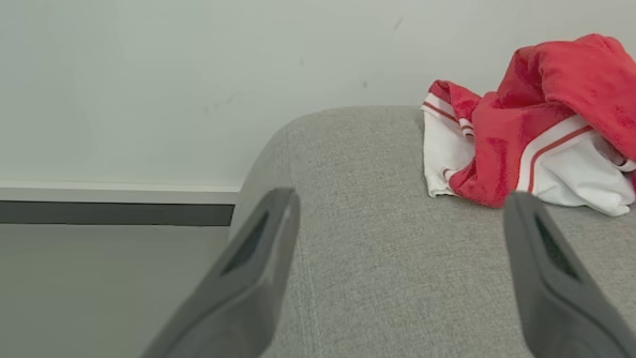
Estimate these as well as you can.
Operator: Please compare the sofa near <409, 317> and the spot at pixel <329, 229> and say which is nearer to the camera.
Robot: Between the sofa near <409, 317> and the spot at pixel <329, 229>, the one more in the foreground is the sofa near <409, 317>.
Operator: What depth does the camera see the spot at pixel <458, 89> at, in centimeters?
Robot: The spot at pixel <458, 89> lies at roughly 42.5 centimeters from the camera.
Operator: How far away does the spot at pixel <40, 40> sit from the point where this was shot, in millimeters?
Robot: The spot at pixel <40, 40> lies at roughly 676 millimeters from the camera.
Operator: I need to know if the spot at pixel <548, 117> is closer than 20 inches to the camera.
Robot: yes
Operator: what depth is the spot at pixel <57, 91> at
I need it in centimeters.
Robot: In camera coordinates, the spot at pixel <57, 91> has a depth of 71.4 centimeters.
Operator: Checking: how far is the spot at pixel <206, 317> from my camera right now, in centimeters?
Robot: Relative to the camera, the spot at pixel <206, 317> sits at a depth of 8.2 centimeters.
